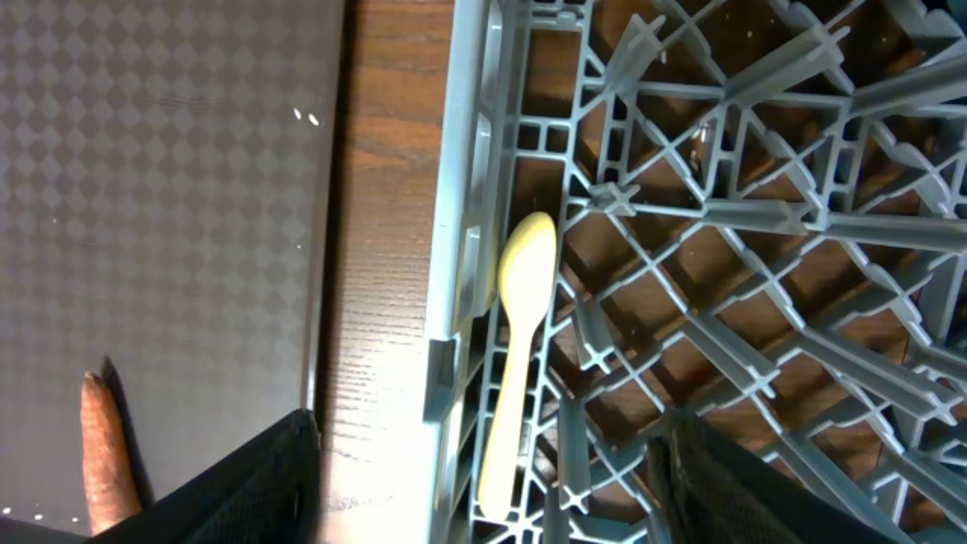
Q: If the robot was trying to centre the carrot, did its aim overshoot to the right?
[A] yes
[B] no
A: [A] yes
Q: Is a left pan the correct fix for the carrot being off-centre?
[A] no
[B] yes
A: [B] yes
